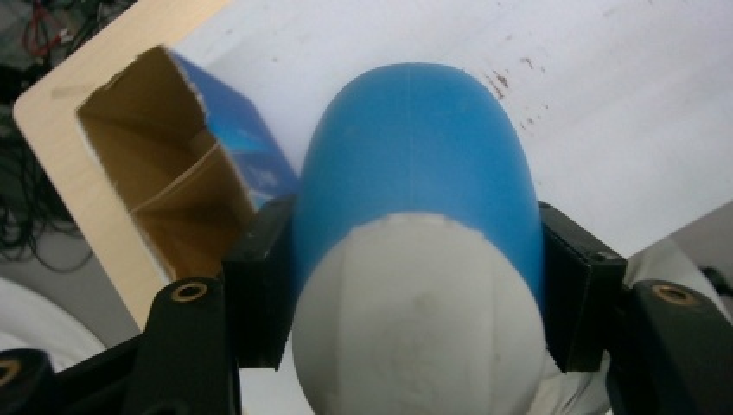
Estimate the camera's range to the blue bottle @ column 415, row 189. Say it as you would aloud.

seven centimetres

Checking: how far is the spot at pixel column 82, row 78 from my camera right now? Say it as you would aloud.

fifty-one centimetres

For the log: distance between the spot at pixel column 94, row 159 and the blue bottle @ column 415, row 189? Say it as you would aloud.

fifty-nine centimetres

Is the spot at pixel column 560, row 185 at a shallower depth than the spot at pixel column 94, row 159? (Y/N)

Y

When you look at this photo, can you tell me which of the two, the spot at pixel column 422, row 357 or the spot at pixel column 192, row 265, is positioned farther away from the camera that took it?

the spot at pixel column 192, row 265

